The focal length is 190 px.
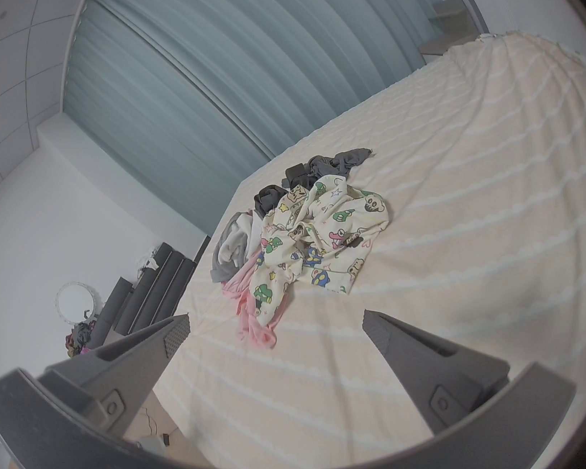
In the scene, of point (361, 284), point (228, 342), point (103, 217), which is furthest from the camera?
point (103, 217)

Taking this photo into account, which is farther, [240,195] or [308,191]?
[240,195]

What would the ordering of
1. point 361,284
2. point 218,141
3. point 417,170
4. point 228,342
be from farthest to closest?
point 218,141
point 228,342
point 417,170
point 361,284

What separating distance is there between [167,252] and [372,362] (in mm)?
2445

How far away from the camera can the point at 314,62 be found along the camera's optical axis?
899 millimetres

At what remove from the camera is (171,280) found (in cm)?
194.4

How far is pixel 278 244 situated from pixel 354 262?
0.174 meters

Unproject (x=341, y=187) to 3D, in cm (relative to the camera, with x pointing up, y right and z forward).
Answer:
(10.7, 11.4, 42.2)

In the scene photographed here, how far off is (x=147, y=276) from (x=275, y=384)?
216.6 centimetres

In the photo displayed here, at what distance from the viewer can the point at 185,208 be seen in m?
2.163

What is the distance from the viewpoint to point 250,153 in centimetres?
147.6

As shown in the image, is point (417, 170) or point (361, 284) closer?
point (361, 284)

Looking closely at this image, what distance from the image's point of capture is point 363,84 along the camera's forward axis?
0.969 m

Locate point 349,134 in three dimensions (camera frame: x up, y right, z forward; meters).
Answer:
(0.417, 0.249, 0.714)

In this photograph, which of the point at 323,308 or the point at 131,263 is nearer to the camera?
the point at 323,308

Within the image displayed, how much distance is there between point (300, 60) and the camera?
896mm

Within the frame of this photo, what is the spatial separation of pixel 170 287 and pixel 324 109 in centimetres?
241.0

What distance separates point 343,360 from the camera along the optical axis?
0.868 feet

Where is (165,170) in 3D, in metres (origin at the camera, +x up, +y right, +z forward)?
(0.703, -1.415, 1.704)

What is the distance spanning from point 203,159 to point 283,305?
5.477ft

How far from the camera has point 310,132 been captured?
1.282 meters

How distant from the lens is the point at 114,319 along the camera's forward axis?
1.297m

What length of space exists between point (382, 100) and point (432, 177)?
630mm
